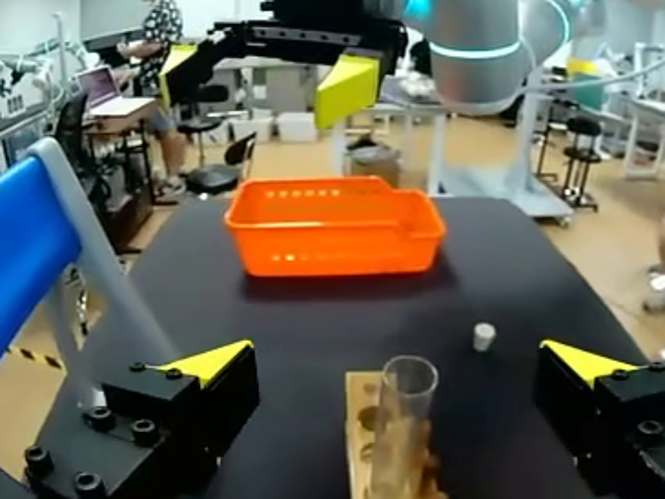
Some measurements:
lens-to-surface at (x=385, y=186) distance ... 0.61 metres
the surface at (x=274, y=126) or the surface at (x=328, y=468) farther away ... the surface at (x=274, y=126)
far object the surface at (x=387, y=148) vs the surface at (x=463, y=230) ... the surface at (x=387, y=148)
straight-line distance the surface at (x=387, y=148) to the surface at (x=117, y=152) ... 2.01 metres
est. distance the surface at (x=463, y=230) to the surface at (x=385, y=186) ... 0.16 metres
